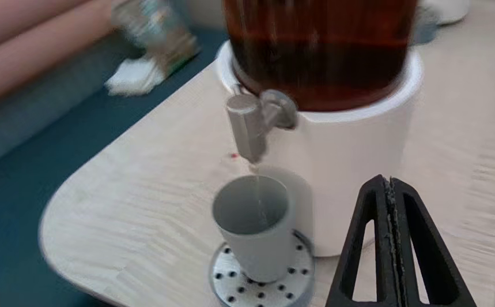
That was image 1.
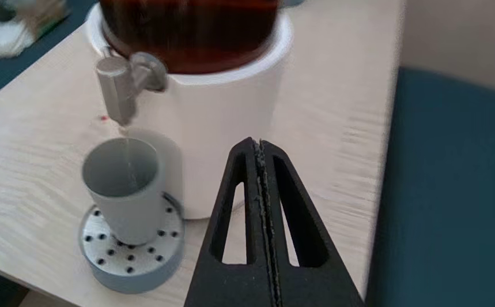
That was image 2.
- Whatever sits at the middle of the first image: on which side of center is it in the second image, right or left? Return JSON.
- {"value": "left"}
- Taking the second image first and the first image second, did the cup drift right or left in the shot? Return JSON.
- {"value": "right"}
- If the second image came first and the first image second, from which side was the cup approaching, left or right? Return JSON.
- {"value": "left"}
